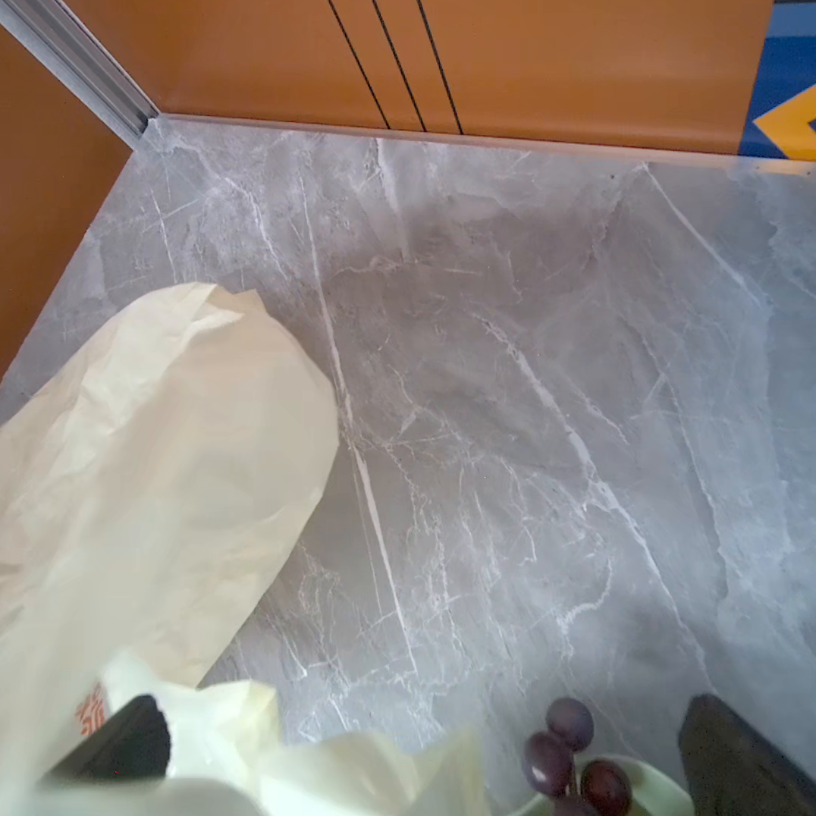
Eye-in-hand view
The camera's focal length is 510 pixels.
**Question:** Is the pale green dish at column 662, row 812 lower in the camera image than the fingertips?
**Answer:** yep

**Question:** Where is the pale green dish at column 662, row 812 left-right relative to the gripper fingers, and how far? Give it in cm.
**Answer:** right 8.4

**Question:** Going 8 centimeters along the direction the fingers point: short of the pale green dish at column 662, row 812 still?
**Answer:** nope

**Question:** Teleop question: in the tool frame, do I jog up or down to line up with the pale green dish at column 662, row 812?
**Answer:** down

